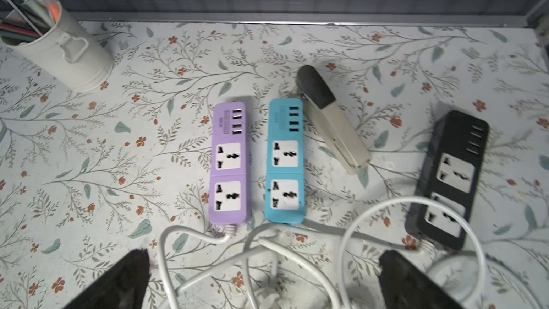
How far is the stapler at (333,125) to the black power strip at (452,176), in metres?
Roughly 0.148 m
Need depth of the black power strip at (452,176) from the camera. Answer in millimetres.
Roughly 282 mm
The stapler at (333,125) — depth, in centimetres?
Roughly 30.8 cm
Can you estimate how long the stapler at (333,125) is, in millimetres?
Roughly 144 mm
